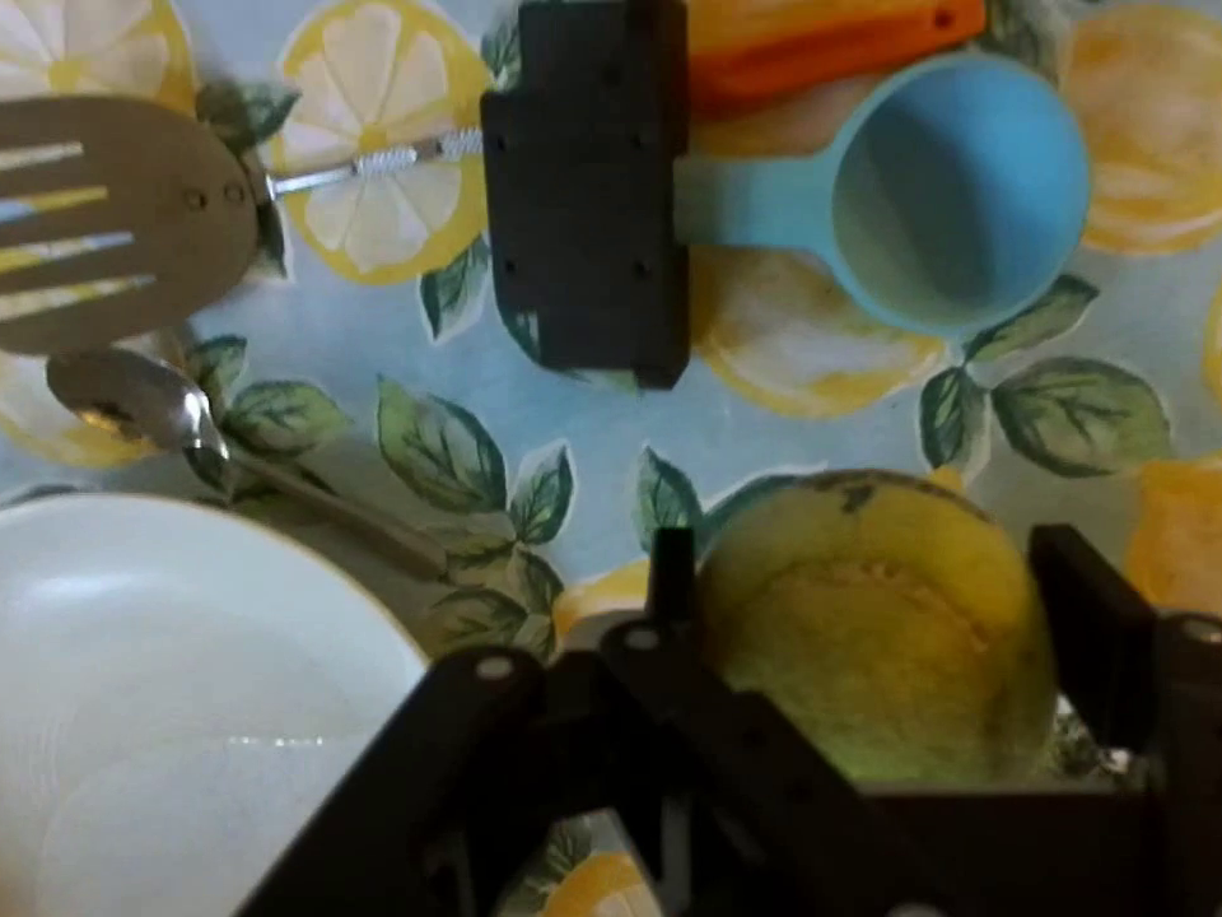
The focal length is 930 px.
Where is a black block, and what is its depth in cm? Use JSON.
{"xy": [589, 192], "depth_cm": 23.2}
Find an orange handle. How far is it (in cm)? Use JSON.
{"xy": [830, 50], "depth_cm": 26.0}
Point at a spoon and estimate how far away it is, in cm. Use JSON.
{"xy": [143, 396], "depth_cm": 28.5}
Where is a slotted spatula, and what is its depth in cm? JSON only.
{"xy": [82, 218], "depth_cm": 27.1}
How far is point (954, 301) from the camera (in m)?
0.266
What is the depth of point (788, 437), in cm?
29.8
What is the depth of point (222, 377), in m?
0.300
